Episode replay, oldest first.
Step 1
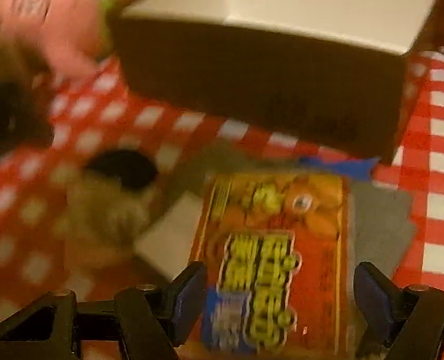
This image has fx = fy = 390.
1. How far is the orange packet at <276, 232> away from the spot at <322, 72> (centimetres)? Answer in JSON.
{"answer_cm": 14.3}
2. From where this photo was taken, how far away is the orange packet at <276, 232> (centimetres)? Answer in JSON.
{"answer_cm": 25.2}
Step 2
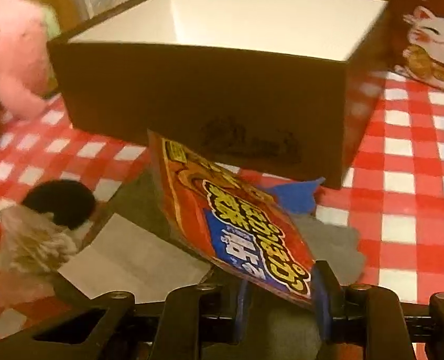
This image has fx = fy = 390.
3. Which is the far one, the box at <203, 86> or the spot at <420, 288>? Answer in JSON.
{"answer": "box at <203, 86>"}
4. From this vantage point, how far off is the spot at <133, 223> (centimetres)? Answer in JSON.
{"answer_cm": 26.7}
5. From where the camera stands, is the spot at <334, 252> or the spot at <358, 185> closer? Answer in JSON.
{"answer": "spot at <334, 252>"}
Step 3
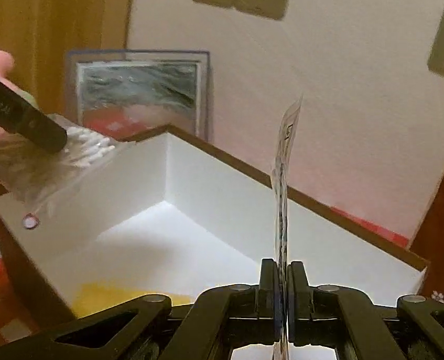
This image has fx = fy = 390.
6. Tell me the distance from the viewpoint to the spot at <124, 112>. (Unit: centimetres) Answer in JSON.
{"answer_cm": 56.2}
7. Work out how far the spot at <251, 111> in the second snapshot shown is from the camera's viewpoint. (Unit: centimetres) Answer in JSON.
{"answer_cm": 31.5}
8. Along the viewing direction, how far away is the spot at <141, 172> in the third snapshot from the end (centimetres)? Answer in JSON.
{"answer_cm": 38.2}
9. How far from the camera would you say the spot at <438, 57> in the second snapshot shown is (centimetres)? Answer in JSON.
{"answer_cm": 40.4}
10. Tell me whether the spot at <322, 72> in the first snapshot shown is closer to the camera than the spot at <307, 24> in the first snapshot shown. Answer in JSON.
{"answer": true}
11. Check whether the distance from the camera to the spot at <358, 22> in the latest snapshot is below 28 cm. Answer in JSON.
{"answer": false}
